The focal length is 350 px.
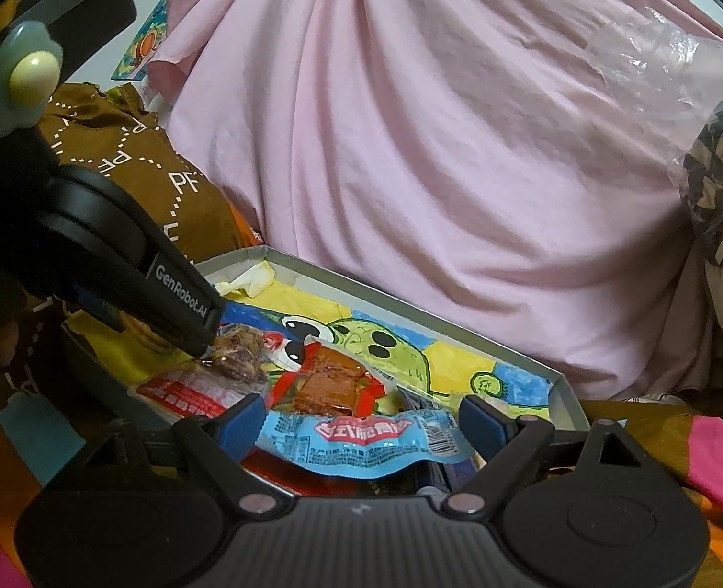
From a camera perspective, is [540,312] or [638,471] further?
[540,312]

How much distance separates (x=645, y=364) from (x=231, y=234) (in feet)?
1.66

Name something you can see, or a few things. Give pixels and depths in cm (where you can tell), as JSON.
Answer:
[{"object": "blue snack packet", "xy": [365, 437], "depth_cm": 13.6}, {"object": "clear plastic bag", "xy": [647, 44]}]

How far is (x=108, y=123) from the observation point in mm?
269

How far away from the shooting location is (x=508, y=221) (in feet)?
1.20

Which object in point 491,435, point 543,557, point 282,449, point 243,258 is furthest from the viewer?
point 243,258

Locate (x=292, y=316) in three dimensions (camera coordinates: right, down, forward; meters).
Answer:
(-0.063, 0.020, 0.323)

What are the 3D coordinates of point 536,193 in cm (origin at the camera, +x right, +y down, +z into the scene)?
(20.7, -12.2, 37.7)

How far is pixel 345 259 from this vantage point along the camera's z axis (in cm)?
38.5

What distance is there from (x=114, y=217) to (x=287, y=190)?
329 millimetres

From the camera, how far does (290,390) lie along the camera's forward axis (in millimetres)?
208

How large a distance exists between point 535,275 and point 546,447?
327 mm

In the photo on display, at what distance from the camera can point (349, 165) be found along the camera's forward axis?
384mm

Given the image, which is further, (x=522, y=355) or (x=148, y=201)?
(x=522, y=355)

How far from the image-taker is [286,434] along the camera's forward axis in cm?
13.1

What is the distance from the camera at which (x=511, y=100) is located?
0.38 metres

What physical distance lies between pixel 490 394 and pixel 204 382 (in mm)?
245

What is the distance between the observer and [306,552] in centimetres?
4.1
